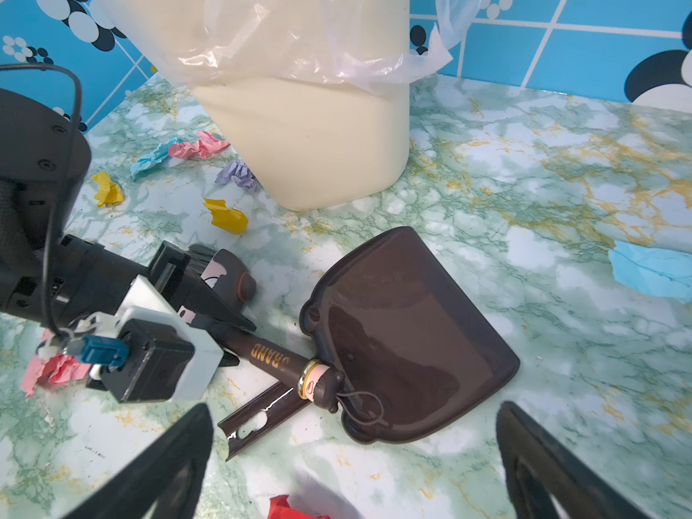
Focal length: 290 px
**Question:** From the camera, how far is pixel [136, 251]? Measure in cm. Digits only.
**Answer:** 40.0

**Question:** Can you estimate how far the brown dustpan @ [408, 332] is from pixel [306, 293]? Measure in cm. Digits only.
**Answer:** 11.2

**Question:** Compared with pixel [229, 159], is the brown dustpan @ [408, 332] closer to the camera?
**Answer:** yes

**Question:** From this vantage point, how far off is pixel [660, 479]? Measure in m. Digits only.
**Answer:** 0.188

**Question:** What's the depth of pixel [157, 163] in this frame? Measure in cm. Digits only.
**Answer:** 47.2

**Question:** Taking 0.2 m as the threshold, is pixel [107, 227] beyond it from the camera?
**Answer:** yes

